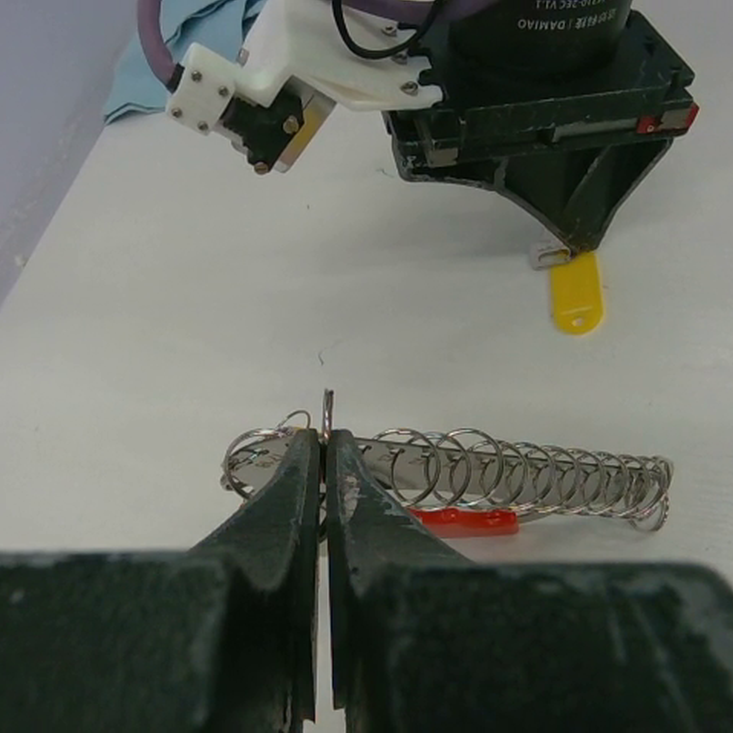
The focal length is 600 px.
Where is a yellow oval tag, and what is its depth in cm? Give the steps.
Position in the image: (576, 289)
Edge pixels: (549, 295), (601, 292)
Apparent size = √((601 - 549)² + (295 - 292)²) = 52 px
True size ≈ 2.3 cm
Depth = focal length · true size / apparent size = 600 · 2.3 / 52 = 26.5 cm
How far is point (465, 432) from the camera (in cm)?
27.1
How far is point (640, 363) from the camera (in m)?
0.253
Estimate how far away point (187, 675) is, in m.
0.030
